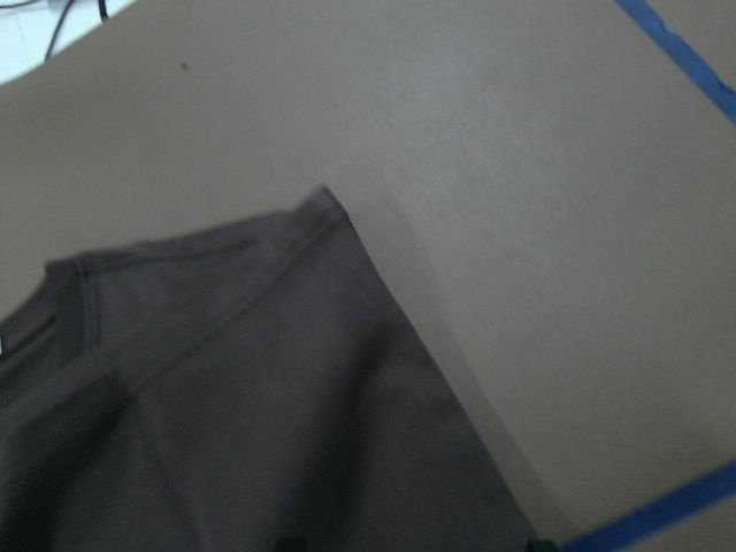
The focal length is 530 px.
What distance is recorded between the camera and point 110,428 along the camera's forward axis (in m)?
0.262

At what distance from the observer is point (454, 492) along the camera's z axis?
205 millimetres

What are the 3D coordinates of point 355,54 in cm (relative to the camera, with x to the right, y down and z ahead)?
(-0.7, -12.1, 29.2)

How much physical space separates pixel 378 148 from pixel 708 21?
162 millimetres

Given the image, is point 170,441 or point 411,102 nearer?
point 170,441

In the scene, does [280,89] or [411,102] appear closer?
[411,102]

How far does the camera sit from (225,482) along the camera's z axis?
0.237m

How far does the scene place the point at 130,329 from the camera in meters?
0.276

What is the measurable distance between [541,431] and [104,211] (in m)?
0.260

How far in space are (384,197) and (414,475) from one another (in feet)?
0.419

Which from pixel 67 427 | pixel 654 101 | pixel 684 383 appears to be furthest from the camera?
pixel 67 427

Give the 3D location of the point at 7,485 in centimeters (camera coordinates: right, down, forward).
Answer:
(-18.1, 10.6, 26.5)

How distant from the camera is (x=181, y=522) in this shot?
0.778 feet

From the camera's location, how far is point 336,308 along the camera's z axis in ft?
0.802

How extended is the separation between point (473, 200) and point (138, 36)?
25.2 cm

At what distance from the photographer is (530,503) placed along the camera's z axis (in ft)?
0.661

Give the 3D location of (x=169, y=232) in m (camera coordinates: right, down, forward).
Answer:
(-0.108, -0.022, 0.289)

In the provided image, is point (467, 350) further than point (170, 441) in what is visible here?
No

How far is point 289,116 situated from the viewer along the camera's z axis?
0.291 metres

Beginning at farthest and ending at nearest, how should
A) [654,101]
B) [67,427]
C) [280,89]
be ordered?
[280,89] > [67,427] > [654,101]

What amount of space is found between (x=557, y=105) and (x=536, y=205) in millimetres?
52

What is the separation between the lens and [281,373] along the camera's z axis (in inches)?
9.60

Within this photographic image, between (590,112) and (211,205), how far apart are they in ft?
0.641
